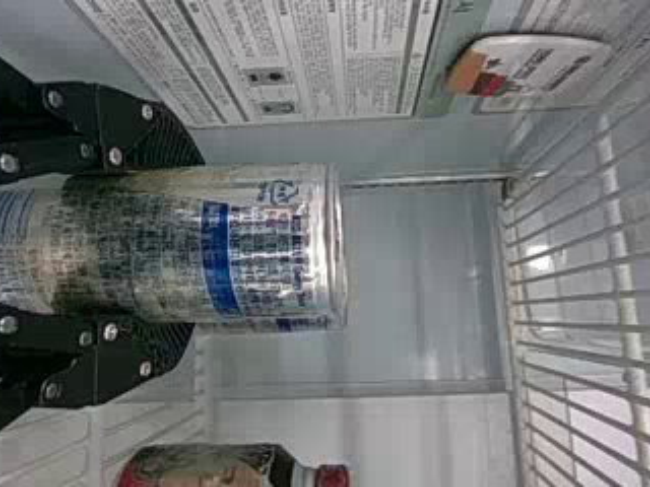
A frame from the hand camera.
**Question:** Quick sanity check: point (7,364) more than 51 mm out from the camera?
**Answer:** yes

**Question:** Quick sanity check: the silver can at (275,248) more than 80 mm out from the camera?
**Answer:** yes

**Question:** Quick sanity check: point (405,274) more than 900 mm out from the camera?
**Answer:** no

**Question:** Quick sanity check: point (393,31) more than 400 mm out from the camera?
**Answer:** no

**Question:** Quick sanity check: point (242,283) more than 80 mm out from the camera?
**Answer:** yes

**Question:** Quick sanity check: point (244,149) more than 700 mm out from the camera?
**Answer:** no

